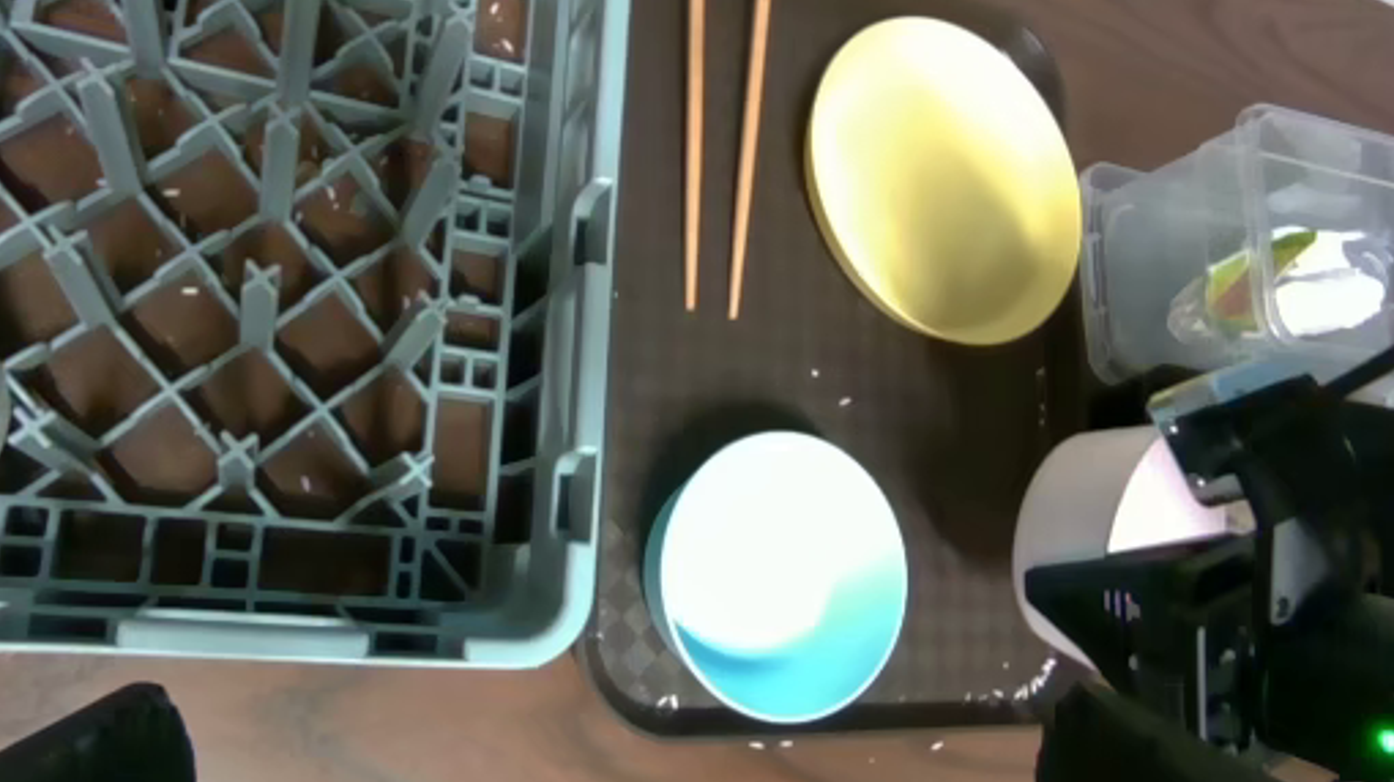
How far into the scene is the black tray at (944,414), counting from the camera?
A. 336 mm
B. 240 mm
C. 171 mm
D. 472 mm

D

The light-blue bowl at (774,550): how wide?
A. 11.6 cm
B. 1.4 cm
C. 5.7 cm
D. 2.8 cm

A

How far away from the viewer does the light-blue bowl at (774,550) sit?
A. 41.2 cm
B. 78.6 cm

A

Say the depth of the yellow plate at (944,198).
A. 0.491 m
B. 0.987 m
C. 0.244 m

A

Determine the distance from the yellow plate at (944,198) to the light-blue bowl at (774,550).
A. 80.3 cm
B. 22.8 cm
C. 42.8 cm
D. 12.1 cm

B

